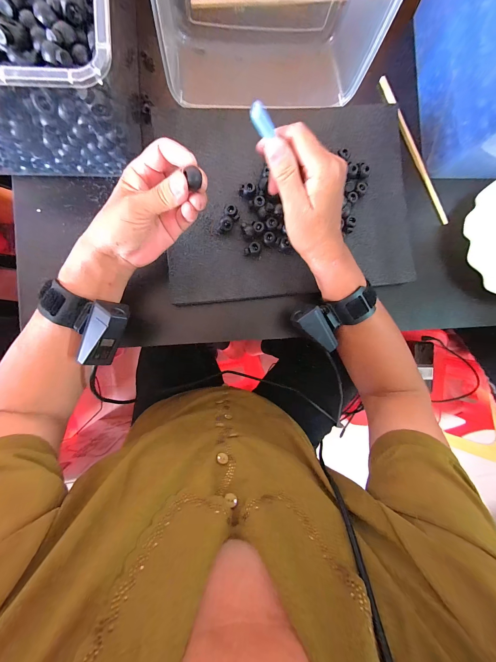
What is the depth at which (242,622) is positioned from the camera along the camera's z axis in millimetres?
158

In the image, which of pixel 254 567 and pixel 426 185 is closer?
pixel 254 567

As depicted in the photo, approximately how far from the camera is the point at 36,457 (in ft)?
0.68

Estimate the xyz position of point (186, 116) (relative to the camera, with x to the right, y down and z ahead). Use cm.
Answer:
(-8.0, -27.5, 30.8)

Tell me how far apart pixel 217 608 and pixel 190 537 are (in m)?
0.04

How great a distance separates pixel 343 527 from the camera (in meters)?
0.21

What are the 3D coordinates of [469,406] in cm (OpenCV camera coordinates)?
(100.2, 34.2, 108.1)

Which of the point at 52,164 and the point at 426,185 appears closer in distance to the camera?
the point at 52,164

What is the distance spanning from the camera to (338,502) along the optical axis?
22.8 cm

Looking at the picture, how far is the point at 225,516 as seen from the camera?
0.21m

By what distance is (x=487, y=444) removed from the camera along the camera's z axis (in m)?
0.82

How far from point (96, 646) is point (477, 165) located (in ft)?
1.93

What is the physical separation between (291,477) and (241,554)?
8.0 cm

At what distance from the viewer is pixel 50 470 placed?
0.21m

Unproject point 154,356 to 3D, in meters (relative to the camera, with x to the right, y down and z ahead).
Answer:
(-0.207, 0.055, 0.528)

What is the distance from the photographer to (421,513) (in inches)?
7.91

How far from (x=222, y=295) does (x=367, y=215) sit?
0.23 meters

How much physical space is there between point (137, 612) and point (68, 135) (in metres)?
0.39

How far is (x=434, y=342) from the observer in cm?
60.1

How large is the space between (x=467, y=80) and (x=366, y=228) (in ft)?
0.59

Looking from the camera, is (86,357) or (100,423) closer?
(86,357)

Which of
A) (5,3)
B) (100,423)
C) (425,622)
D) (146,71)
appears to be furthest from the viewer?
(100,423)

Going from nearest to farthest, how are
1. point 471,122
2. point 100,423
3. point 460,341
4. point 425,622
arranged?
point 425,622 → point 471,122 → point 460,341 → point 100,423
